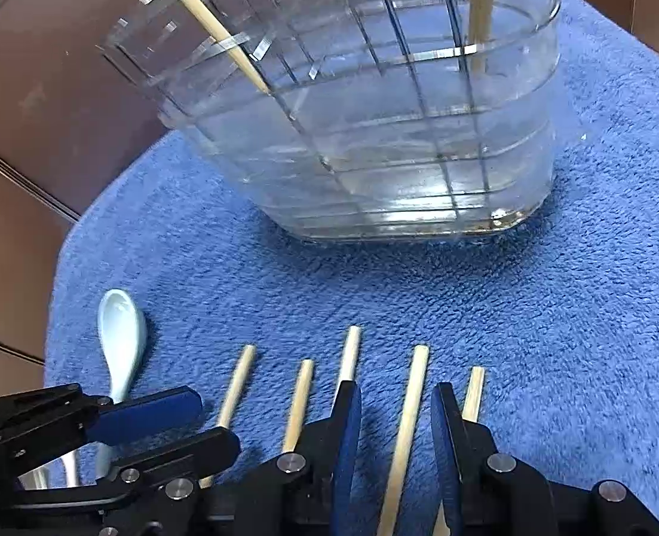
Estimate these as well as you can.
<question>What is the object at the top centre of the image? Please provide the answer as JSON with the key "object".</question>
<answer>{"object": "clear container with a grid of dark lines"}</answer>
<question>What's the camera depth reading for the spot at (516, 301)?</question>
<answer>12.7 cm.</answer>
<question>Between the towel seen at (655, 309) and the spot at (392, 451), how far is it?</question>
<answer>11.8 cm.</answer>
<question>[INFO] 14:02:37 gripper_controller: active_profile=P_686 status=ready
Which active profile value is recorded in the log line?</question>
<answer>The recorded active profile is P_686.</answer>
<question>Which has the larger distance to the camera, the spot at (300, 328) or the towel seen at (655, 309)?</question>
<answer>The spot at (300, 328).</answer>
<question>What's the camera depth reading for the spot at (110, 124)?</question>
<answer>32.0 cm.</answer>
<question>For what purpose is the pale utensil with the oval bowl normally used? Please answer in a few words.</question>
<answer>Scooping or stirring food</answer>
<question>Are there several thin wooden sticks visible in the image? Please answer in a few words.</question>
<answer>Yes, there are several.</answer>
